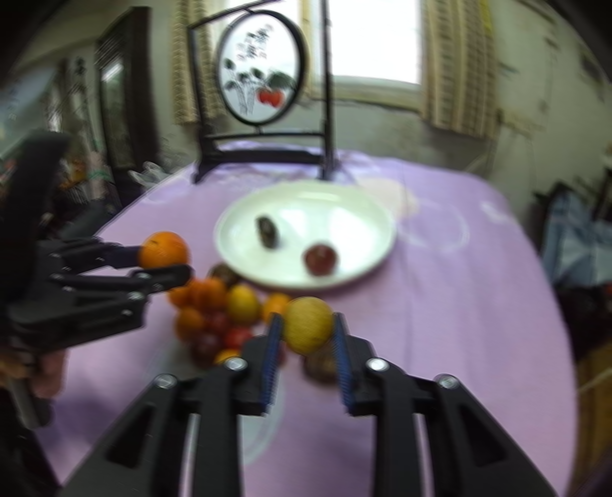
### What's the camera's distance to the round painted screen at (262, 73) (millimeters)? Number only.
377

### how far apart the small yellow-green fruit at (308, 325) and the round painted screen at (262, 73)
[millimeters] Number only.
516

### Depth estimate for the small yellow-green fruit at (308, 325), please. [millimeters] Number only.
106

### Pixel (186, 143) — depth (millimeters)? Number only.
1255

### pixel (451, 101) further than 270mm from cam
Yep

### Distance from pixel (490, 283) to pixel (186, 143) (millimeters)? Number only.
1650

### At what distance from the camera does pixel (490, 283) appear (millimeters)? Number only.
257

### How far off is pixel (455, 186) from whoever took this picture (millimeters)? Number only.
447

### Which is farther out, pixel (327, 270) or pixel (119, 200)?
pixel (119, 200)

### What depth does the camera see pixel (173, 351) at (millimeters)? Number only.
219

